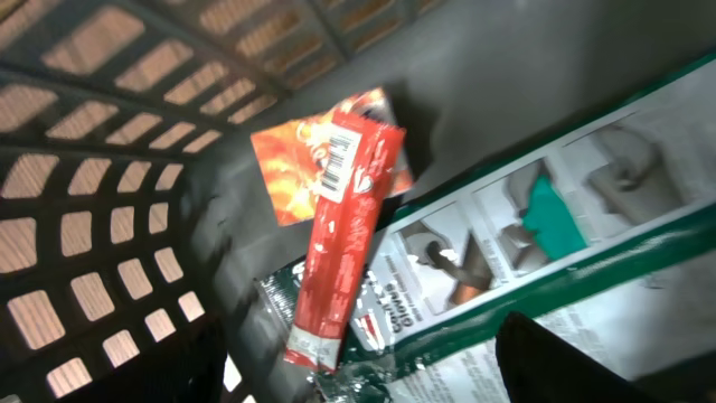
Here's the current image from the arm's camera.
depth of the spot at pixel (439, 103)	19.6 cm
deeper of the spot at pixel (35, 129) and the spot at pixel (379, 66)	the spot at pixel (379, 66)
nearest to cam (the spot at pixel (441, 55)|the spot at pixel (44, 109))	the spot at pixel (44, 109)
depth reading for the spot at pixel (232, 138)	20.3 cm
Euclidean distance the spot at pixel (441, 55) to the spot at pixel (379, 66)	3.3 cm
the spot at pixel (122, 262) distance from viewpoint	17.9 cm
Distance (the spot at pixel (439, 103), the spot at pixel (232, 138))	11.6 cm
